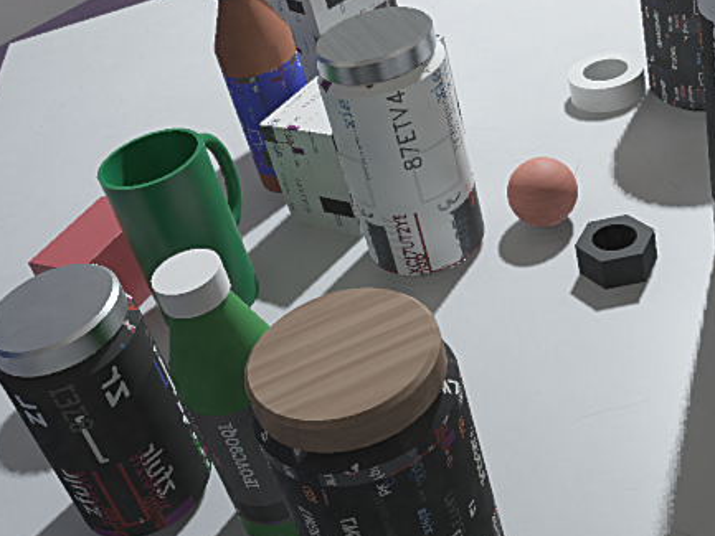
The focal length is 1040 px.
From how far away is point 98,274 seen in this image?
0.485m

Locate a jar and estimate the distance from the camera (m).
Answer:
(98, 399), 0.466 m

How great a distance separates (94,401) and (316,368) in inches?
6.05

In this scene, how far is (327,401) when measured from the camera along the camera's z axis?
341 mm

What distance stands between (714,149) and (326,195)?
25.0cm

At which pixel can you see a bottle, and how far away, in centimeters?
(253, 58), 69.0 centimeters

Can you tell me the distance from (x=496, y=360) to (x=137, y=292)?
25.3cm

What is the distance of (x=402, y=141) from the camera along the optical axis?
1.876ft

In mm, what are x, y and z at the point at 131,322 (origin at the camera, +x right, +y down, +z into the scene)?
(-104, 25, 478)

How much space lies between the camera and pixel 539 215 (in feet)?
2.039

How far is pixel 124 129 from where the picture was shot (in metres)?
0.911

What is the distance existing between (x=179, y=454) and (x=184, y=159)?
0.207 m

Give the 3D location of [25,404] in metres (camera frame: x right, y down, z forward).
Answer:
(-0.150, 0.062, 0.467)

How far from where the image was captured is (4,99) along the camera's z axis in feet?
3.414

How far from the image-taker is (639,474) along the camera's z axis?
0.479 metres

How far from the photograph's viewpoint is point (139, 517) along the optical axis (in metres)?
0.508
